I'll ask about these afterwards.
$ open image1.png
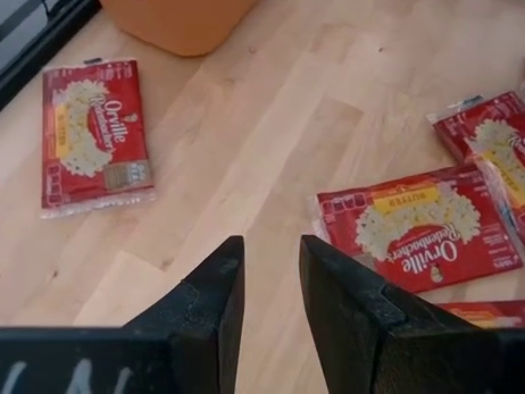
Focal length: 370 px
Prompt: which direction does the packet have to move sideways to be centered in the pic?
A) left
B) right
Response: A) left

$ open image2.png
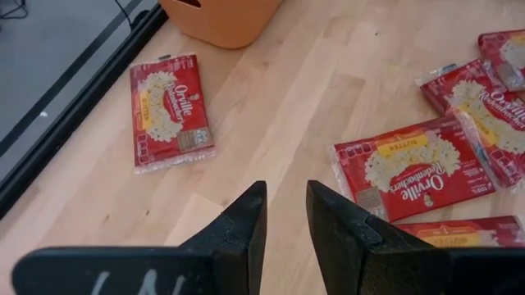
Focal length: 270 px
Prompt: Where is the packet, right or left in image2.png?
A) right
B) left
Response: A) right

